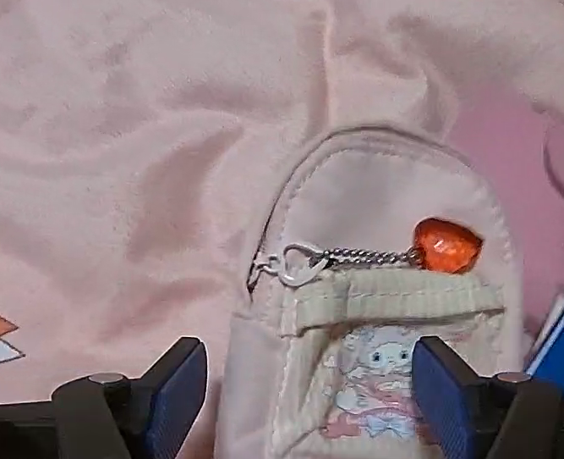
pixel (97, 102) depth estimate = 22.0 cm.
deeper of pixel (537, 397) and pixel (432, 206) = Pixel (432, 206).
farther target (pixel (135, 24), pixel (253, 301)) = Pixel (135, 24).
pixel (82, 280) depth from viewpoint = 20.5 cm.
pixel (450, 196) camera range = 18.0 cm.
